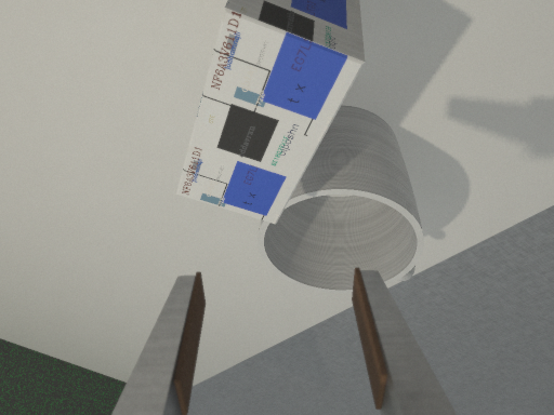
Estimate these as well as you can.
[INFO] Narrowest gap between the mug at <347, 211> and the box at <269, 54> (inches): 0.6
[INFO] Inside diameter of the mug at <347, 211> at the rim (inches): 3.3
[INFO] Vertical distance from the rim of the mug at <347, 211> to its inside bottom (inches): 3.1
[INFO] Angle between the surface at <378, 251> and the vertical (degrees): 3
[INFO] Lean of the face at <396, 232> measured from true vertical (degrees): 4
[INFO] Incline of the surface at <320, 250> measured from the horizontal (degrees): 86
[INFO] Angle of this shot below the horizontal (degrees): 43
